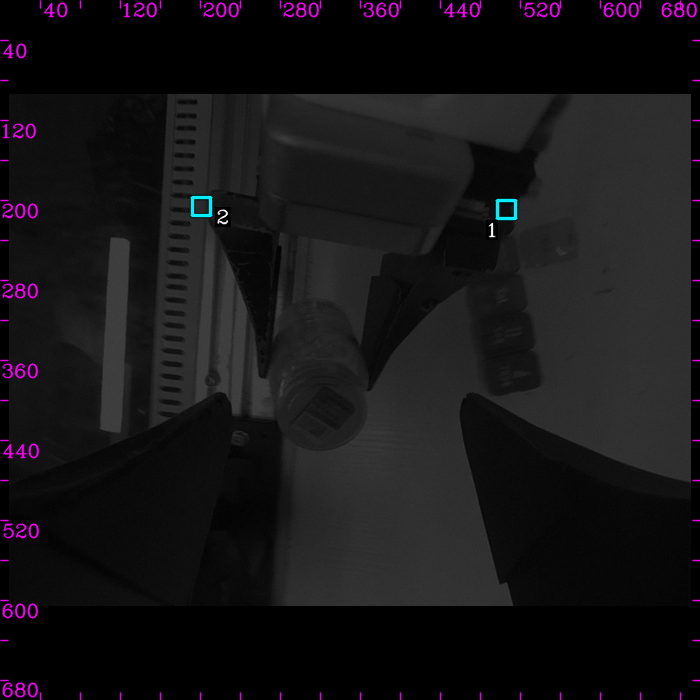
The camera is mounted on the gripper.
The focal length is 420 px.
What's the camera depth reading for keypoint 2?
34.1 cm
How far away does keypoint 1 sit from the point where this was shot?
29.7 cm
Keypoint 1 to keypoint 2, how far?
24.0 cm
